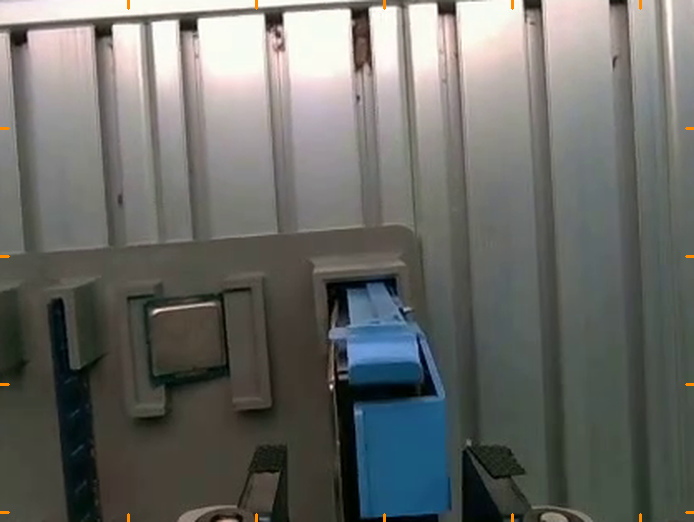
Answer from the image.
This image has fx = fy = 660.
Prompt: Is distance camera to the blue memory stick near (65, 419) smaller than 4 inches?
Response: No.

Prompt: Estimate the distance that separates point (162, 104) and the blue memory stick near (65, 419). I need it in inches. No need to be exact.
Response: 6 inches.

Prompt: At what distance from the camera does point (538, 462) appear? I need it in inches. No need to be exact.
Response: 12 inches.

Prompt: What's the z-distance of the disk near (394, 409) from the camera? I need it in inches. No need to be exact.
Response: 6 inches.

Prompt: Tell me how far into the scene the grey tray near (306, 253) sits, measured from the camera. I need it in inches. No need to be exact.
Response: 12 inches.

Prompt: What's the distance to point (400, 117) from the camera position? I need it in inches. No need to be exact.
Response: 12 inches.

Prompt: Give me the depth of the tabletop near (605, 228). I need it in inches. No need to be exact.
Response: 12 inches.

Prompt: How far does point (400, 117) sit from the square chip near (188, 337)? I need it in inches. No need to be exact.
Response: 5 inches.

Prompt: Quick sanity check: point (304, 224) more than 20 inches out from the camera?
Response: No.

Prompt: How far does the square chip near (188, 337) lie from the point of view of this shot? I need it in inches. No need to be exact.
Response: 12 inches.

